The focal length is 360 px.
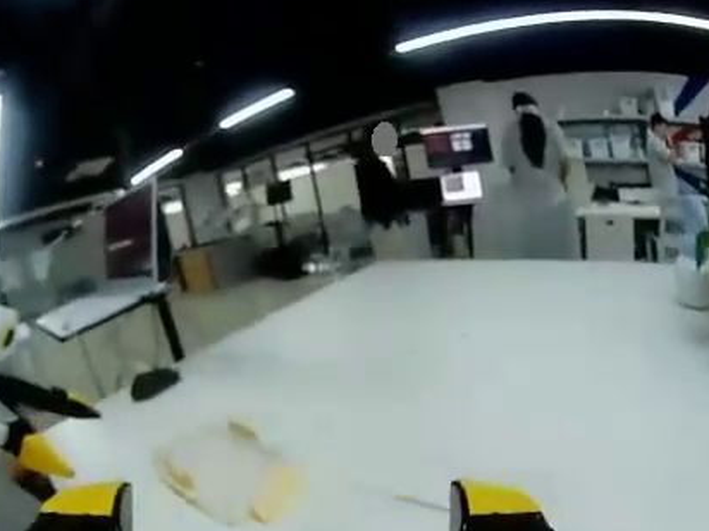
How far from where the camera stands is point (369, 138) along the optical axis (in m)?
5.086

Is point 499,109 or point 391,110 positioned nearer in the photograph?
point 499,109

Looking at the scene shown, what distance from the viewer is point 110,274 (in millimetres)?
819

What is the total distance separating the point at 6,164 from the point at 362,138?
186.06 inches

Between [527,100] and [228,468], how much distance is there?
271.9 cm

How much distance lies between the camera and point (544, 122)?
214.1 cm

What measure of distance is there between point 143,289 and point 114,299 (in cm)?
8.5

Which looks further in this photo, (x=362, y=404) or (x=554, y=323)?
(x=554, y=323)

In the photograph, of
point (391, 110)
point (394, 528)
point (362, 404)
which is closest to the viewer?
point (394, 528)

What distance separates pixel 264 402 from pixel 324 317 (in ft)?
1.188

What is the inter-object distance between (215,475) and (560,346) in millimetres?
516

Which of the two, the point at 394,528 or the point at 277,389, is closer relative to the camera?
the point at 394,528

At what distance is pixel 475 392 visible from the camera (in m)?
0.427

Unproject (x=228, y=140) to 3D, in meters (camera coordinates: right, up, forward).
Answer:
(-1.794, 1.923, 4.983)

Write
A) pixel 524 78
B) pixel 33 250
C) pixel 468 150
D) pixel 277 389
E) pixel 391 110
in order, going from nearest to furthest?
pixel 277 389
pixel 468 150
pixel 33 250
pixel 524 78
pixel 391 110

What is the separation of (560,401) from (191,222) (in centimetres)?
532.8

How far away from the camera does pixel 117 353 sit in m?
0.882

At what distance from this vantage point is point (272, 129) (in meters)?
5.086

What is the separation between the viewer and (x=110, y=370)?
863 millimetres

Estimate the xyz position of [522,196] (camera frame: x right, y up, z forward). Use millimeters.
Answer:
(1173, 498, 2320)

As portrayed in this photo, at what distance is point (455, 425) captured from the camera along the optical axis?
0.370m

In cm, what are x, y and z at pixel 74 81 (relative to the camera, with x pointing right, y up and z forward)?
(-241.5, 184.6, 231.0)

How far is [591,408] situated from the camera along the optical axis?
1.117 feet
